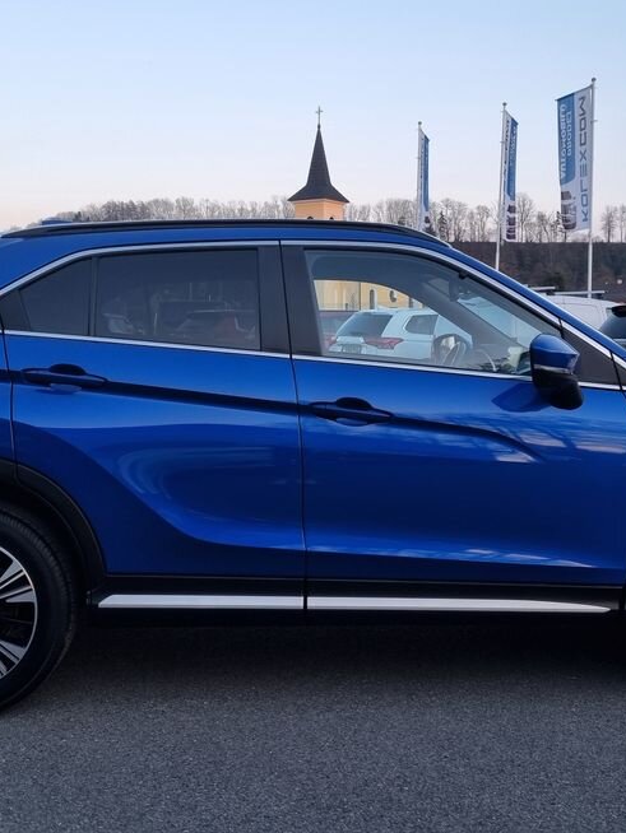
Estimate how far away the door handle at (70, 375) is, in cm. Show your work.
Edge pixels: (21, 374), (108, 379)
Actual size ≈ 27.7 cm
Apparent size = √((108 - 21)² + (379 - 374)²) = 87 px
Focal length ≈ 980 px
Distance from the camera = focal length · actual size / apparent size = 980 · 27.7 / 87 = 312.0 cm
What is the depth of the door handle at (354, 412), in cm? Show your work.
Edge pixels: (306, 411), (387, 411)
Actual size ≈ 26.5 cm
Apparent size = 387 - 306 = 81 px
Distance from the camera = focal length · actual size / apparent size = 980 · 26.5 / 81 = 320.6 cm
